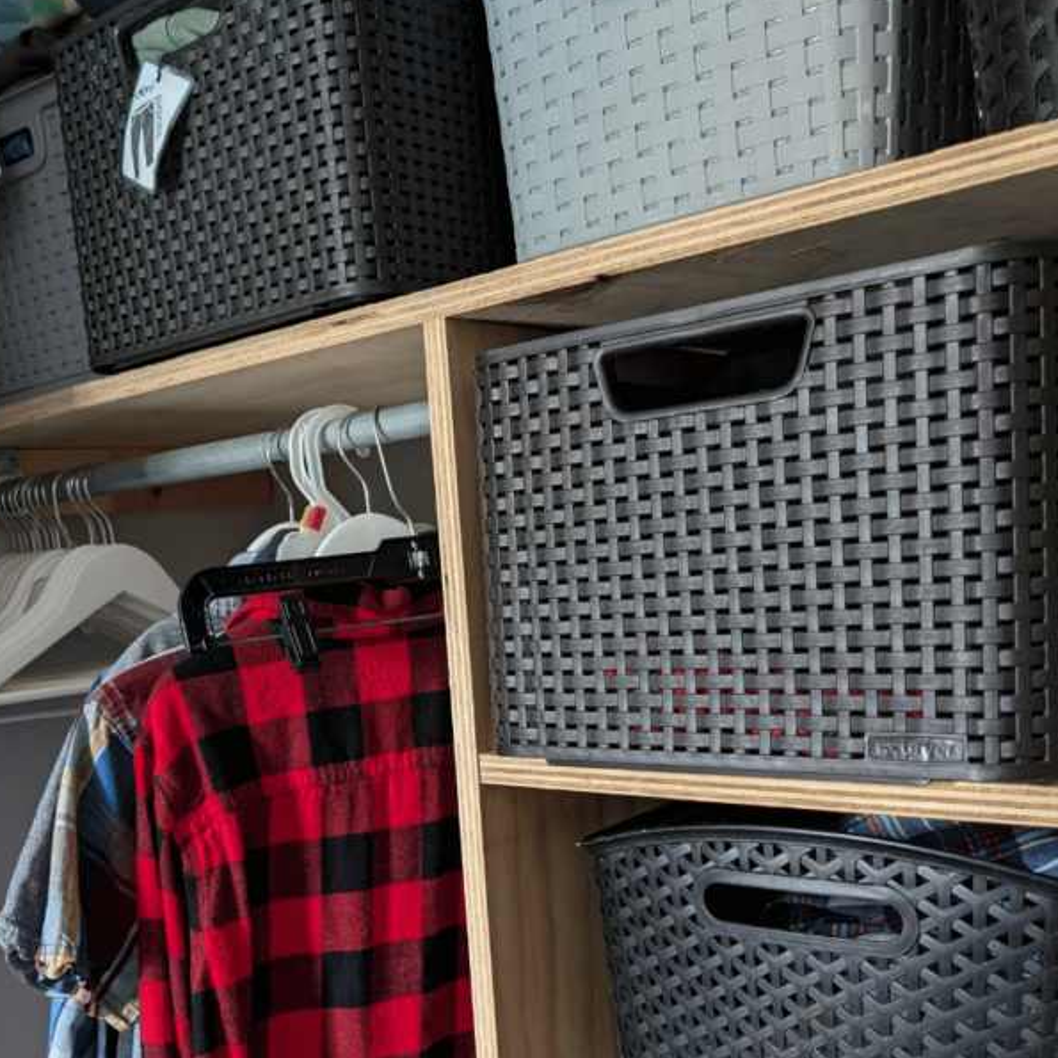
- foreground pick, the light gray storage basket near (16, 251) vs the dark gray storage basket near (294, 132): the dark gray storage basket
